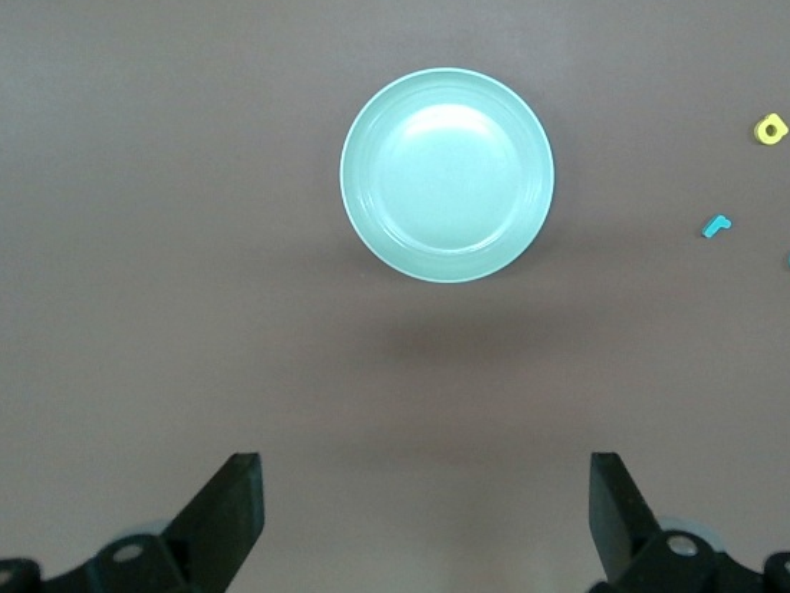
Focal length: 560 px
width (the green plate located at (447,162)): 19.7 cm
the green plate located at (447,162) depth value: 53.2 cm
